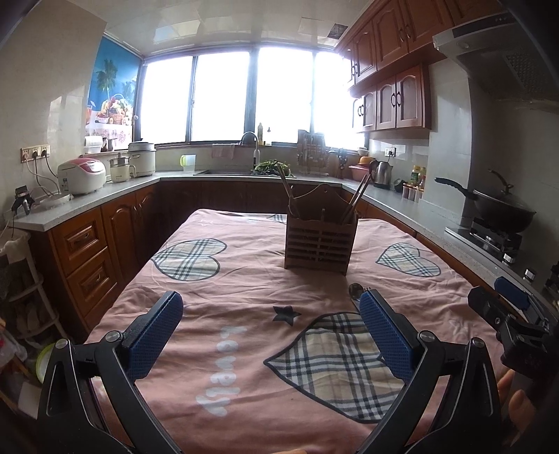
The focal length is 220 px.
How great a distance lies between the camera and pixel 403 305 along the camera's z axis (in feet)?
1.088

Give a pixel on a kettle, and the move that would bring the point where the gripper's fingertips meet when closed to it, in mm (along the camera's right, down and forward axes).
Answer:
(380, 172), offset (910, -495, 1421)

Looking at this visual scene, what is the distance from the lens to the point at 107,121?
4.744 ft

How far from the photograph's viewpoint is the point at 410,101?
3.128 ft

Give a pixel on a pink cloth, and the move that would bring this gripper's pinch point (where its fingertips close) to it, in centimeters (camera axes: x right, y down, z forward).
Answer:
(244,279), offset (-4.8, 6.4, 28.4)

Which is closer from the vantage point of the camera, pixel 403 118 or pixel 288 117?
pixel 403 118

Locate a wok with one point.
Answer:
(503, 209)

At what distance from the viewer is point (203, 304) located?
328 mm

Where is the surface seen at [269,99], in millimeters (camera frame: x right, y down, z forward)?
(6, -1389, 2014)

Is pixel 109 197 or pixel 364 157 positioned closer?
pixel 109 197

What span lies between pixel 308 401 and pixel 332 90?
258.0 centimetres

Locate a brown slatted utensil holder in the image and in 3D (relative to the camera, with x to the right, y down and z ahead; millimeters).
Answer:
(320, 240), at (106, 24, 437)

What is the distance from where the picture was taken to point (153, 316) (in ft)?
0.258

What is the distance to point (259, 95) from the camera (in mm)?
2002

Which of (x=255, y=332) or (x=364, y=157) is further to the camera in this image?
(x=364, y=157)

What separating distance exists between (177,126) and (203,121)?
0.309m

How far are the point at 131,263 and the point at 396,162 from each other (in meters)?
2.212

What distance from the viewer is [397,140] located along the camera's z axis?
61.20 inches

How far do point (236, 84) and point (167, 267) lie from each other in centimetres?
224.5

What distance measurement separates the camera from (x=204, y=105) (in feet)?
6.603

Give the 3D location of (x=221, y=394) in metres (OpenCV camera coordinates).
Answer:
(-0.052, 0.182, 0.182)
